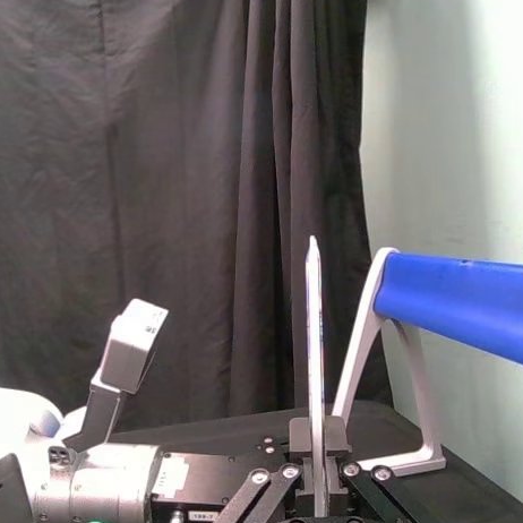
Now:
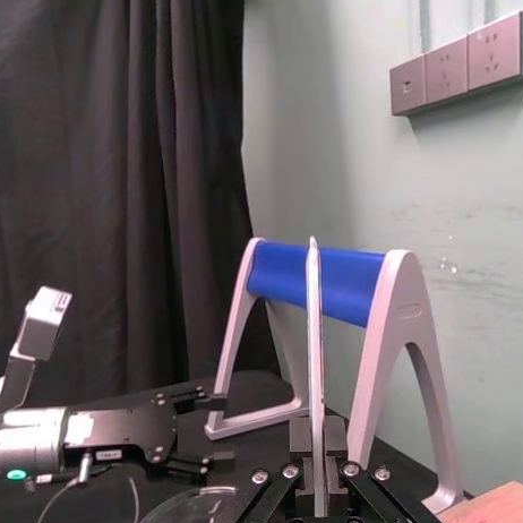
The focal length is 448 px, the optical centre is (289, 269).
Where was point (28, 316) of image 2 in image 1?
[113, 338]
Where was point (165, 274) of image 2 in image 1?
[274, 287]
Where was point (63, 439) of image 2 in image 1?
[152, 489]
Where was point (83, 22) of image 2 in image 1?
[203, 31]
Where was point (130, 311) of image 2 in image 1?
[236, 324]
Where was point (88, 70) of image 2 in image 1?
[207, 78]
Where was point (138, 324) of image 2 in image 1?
[244, 338]
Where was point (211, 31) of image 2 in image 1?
[331, 27]
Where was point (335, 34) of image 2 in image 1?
[475, 17]
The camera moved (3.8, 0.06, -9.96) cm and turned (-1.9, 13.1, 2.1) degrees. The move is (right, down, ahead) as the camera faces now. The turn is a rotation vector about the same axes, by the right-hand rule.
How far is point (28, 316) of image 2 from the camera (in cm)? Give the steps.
Same point in image 1: (113, 338)
Lens distortion: small
With the camera's turn undone = (113, 338) rotated by (1.9, -13.1, -2.1) degrees = (-15, 340)
Parallax in x = -15 − 28 = -43 px
Pixels from centre = -15 − 289 = -304 px
Depth = (focal length × move right − pixels from centre × move ahead) ÷ parallax = (448 × 3.8 − (-304) × (-9.96)) ÷ (-43) = (1702.4 − 3027.84) ÷ (-43) = -1325.44 ÷ (-43) = 30.8 cm
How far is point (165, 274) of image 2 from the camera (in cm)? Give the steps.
Same point in image 1: (274, 287)
Lens distortion: small
With the camera's turn undone = (274, 287) rotated by (1.9, -13.1, -2.1) degrees = (169, 275)
Parallax in x = 169 − 165 = 4 px, too small to triangulate
Estimated depth ≈ 110.9 cm
